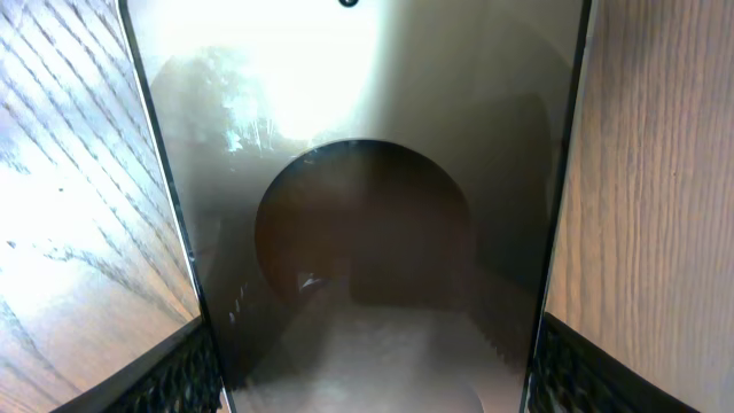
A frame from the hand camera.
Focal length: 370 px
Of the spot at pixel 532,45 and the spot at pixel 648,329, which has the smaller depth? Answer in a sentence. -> The spot at pixel 532,45 is nearer the lens.
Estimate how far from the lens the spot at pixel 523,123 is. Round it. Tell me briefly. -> Roughly 7 centimeters.
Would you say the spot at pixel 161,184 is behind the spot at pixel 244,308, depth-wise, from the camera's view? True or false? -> True.
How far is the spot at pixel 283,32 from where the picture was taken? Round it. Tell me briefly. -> 6 centimeters or so.
